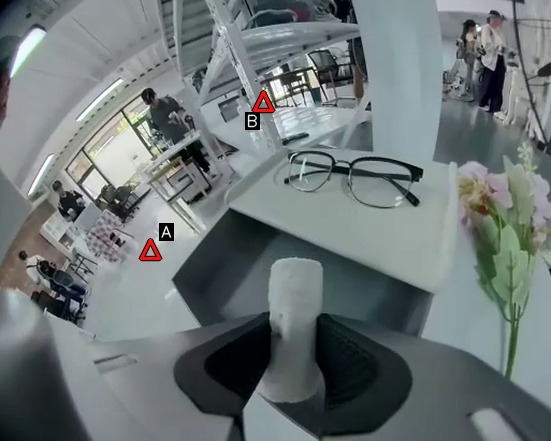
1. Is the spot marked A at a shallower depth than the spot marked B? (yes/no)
No.
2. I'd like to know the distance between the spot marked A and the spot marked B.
2.51 m.
